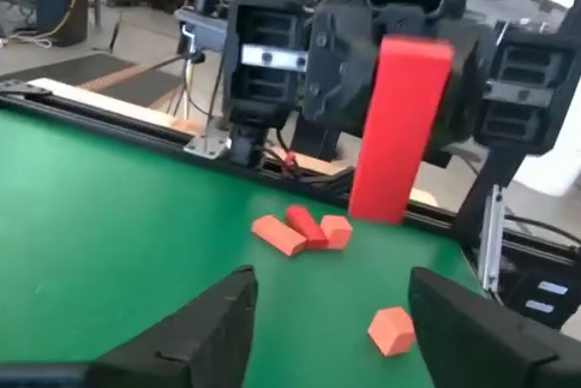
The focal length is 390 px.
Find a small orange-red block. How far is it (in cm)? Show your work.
Pixel: (393, 332)
Edge pixels: (384, 309), (399, 353)
Apparent size = √((399 - 384)² + (353 - 309)²) = 46 px
Physical size ≈ 4.2 cm
Depth = focal length · physical size / apparent size = 390 · 4.2 / 46 = 35.6 cm
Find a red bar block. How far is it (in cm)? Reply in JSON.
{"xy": [301, 222], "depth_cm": 49.0}
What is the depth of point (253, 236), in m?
0.462
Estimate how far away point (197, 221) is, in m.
0.454
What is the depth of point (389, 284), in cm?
45.6
